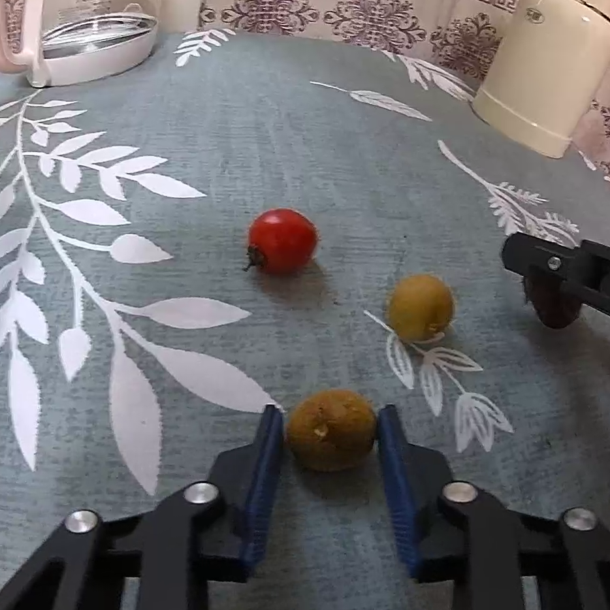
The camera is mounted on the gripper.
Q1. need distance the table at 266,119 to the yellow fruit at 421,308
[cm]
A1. 19.0 cm

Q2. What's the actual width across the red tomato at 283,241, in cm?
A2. 2.9 cm

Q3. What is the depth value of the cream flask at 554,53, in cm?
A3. 29.1 cm

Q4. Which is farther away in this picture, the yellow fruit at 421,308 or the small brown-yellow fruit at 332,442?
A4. The yellow fruit

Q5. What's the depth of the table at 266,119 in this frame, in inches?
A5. 10.2 in

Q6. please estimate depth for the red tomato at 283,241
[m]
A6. 0.159 m

